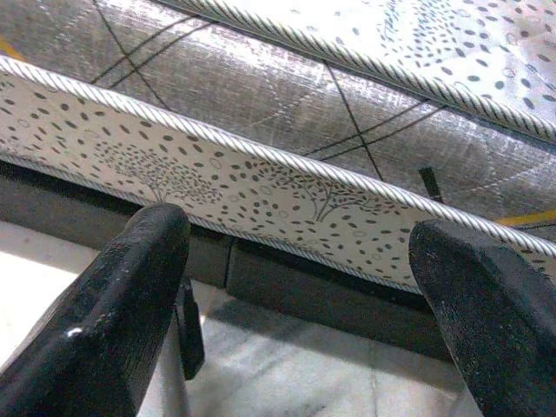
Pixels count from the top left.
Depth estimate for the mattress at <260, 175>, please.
Roughly 24.6 cm from the viewpoint.
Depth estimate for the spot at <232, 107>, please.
Roughly 20.7 cm from the viewpoint.
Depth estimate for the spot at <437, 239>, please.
Roughly 8.6 cm from the viewpoint.
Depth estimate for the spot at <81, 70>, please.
Roughly 21.3 cm from the viewpoint.
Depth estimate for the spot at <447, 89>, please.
Roughly 18.3 cm from the viewpoint.
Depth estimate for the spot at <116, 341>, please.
Roughly 5.8 cm from the viewpoint.
